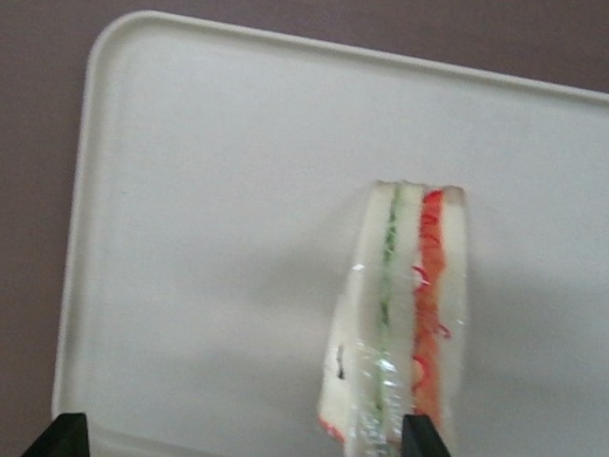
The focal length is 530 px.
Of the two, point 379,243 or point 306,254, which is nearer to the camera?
point 379,243

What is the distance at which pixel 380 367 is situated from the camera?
0.250m

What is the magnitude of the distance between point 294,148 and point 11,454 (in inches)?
10.58

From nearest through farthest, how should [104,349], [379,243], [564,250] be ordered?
[379,243] → [564,250] → [104,349]

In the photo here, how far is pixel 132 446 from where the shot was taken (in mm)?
323

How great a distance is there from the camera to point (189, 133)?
295 mm

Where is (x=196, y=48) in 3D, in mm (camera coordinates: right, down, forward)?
(-58, -96, 288)

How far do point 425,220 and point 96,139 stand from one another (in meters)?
0.186

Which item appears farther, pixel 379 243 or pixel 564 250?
pixel 564 250

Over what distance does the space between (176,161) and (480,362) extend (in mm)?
206

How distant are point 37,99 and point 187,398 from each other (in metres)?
0.195

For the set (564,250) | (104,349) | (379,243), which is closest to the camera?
(379,243)

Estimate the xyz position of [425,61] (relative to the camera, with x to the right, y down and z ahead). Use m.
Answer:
(0.062, -0.086, 0.278)

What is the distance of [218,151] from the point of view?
0.968 ft

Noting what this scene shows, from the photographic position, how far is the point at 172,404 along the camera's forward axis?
318 millimetres

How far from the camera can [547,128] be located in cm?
28.1

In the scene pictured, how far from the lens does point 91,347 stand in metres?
0.316

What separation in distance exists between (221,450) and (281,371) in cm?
6.6

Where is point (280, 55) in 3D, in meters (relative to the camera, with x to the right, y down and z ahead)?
(-0.013, -0.091, 0.286)

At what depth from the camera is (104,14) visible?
0.953ft

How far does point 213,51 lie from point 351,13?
0.076 meters

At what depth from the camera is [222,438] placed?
319mm
